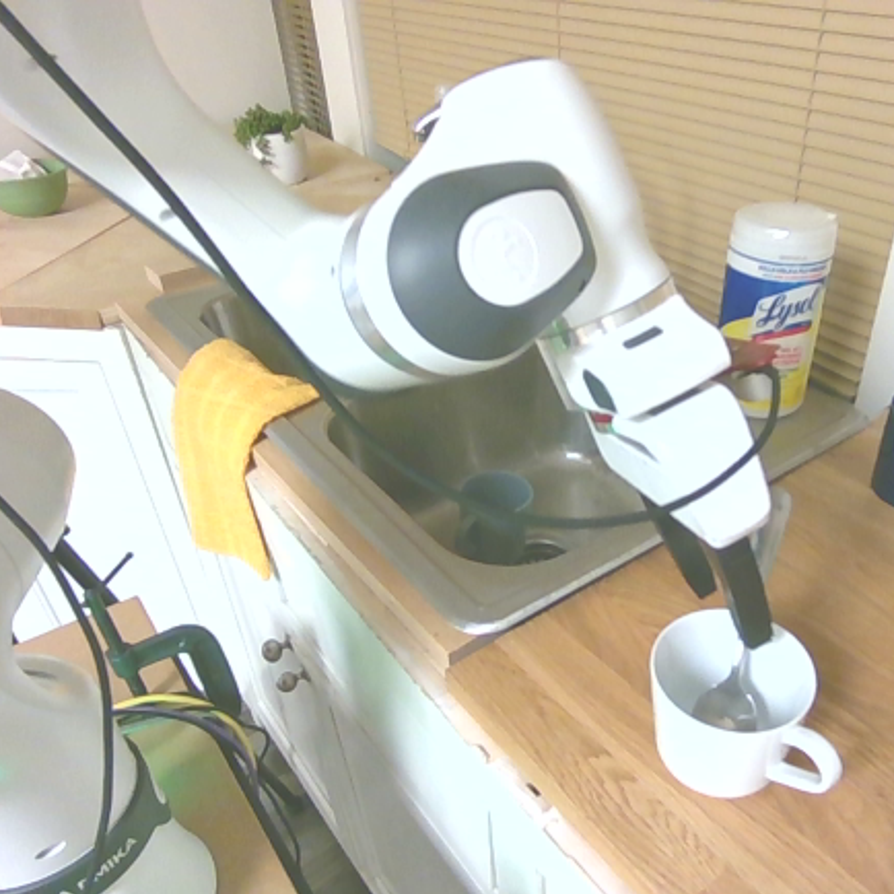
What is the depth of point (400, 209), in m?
0.347
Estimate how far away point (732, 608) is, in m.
0.470
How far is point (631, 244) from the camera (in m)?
0.427
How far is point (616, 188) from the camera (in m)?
0.416
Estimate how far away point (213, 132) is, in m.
0.389
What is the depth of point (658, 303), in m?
0.432
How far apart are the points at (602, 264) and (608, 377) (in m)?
0.057
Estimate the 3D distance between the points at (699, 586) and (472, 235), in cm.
31.2
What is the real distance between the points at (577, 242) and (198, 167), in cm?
18.2
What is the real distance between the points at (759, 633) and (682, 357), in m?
0.182
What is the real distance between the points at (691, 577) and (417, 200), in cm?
32.2
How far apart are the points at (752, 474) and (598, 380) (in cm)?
9.1
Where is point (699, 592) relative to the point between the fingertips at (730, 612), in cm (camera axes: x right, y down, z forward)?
-1.4, -0.9, 3.7
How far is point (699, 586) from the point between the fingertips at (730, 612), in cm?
4.1
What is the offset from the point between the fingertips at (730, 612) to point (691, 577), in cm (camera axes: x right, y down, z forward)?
-2.0, -1.9, 3.3
